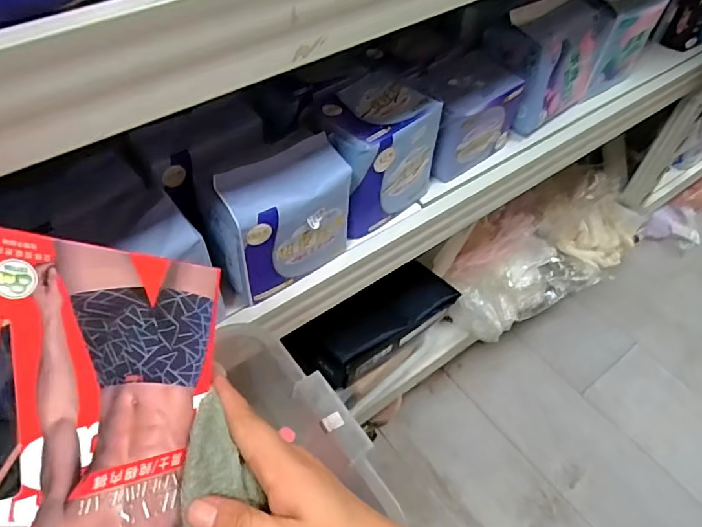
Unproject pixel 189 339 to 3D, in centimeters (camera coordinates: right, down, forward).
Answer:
(-9.1, 4.3, 28.6)

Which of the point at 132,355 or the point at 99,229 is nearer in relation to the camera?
the point at 132,355

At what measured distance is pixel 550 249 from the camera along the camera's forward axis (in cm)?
101.4

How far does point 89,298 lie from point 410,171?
1.190 feet

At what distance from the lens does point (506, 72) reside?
0.576 meters

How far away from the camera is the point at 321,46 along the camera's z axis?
0.327 meters

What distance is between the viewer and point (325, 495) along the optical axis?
0.844ft

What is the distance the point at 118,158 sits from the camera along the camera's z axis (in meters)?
0.434

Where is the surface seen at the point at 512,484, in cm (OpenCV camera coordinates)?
(30.4, 41.6, 96.8)

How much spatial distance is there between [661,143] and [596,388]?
521 millimetres

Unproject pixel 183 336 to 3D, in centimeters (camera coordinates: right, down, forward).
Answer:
(-9.4, 4.1, 28.3)

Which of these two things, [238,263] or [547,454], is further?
[547,454]

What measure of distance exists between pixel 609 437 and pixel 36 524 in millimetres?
1047

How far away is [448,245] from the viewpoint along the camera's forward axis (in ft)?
3.051

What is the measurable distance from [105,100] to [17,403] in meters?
0.155

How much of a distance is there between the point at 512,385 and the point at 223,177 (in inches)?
34.39

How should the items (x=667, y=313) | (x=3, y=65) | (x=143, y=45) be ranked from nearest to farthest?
(x=3, y=65), (x=143, y=45), (x=667, y=313)

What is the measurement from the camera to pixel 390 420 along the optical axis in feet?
3.426

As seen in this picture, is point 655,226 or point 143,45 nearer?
point 143,45

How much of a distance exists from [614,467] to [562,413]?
5.05 inches

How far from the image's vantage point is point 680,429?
102.4 cm

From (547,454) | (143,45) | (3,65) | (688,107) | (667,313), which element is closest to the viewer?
(3,65)

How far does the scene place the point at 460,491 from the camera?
970 mm
